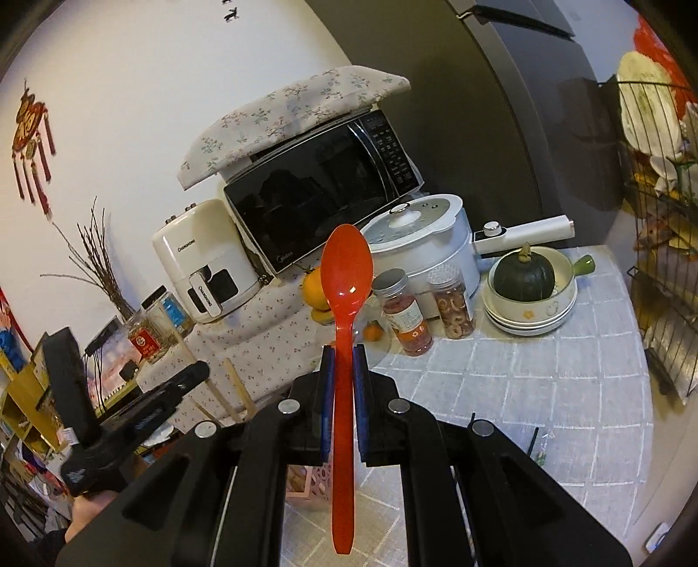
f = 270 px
| farther of the spot at pixel 535,458 and the spot at pixel 535,474 | the spot at pixel 535,458 |
| the red plastic spoon at 346,279 vs the tiled table at 523,392 nearer | the red plastic spoon |
| the pink holder at 307,482 distance from viewpoint | 22.4 centimeters |
| the spot at pixel 219,326 camera distance | 65.3 centimeters |
| the spot at pixel 314,471 z distance from camera | 24.1 centimeters |
| Distance (the red plastic spoon at 346,279, the tiled table at 523,392) | 30.9 centimeters |
| distance from camera to the spot at pixel 142,380 | 60.2 centimeters |
| the spot at pixel 436,142 camera depth | 70.3 centimeters |
